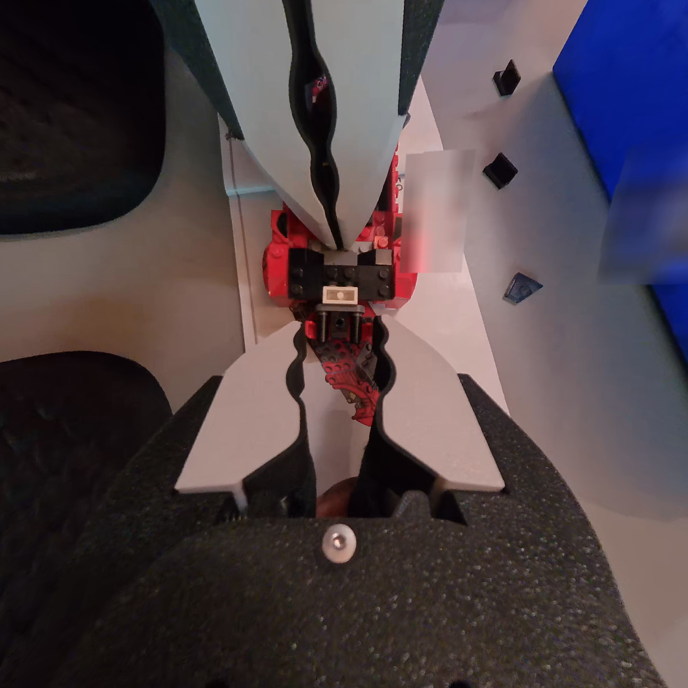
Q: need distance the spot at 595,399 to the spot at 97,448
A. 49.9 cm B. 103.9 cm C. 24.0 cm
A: C
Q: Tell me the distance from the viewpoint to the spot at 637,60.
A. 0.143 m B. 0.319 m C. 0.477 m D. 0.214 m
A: A
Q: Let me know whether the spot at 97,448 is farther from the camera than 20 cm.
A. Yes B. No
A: B
